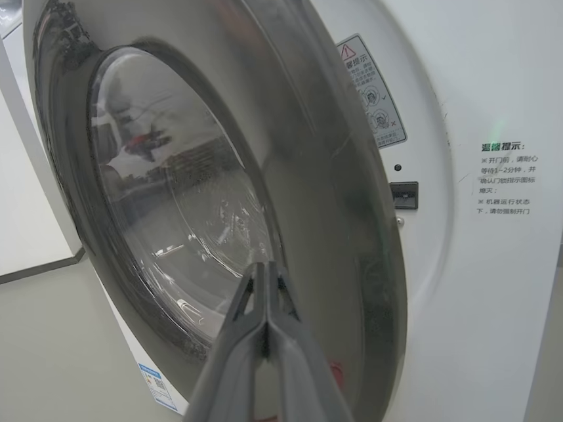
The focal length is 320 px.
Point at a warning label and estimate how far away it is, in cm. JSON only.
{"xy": [371, 92], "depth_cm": 23.9}
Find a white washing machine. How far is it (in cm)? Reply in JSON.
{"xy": [492, 279], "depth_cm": 23.2}
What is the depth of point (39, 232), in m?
1.844
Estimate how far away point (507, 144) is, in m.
0.195
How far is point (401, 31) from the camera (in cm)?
20.2
